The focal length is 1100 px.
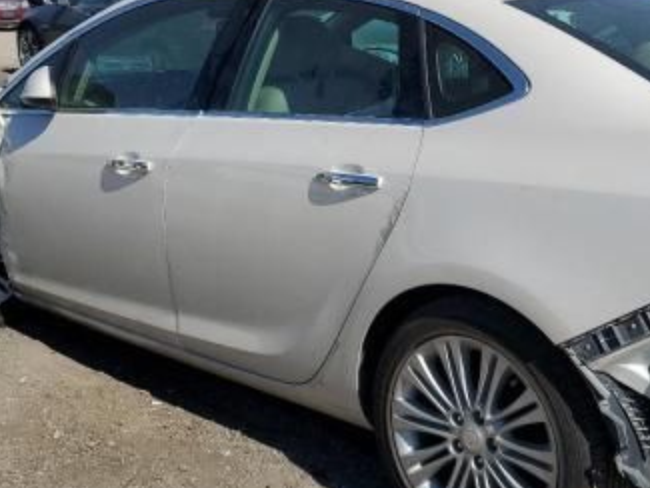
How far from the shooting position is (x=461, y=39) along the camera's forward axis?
10.2 ft

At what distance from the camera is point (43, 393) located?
4.41 m

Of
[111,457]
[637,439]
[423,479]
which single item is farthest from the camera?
[111,457]

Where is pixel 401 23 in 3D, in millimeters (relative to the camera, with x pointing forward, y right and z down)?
(3299, 229, -672)

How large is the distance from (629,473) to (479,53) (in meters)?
1.21

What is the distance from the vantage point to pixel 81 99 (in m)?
4.32

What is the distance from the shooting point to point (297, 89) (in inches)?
139

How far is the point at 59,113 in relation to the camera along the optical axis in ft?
14.2

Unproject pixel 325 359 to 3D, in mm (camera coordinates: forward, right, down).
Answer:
(3393, 3, 348)

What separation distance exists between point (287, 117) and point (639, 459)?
5.01 feet

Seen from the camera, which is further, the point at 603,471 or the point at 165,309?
the point at 165,309

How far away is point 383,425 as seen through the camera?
3278 millimetres

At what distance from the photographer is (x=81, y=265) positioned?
421cm

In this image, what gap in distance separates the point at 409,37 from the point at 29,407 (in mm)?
2096

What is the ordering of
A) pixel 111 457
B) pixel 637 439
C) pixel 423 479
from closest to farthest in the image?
pixel 637 439
pixel 423 479
pixel 111 457

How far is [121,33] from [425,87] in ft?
5.16

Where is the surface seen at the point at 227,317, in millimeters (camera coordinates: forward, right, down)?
(3679, -317, 237)

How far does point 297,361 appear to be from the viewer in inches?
137

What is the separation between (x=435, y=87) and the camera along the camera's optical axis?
124 inches

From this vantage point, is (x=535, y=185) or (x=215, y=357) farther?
(x=215, y=357)

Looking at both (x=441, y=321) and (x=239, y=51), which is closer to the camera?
(x=441, y=321)

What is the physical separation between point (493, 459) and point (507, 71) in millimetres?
1072

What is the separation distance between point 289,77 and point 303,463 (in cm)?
132
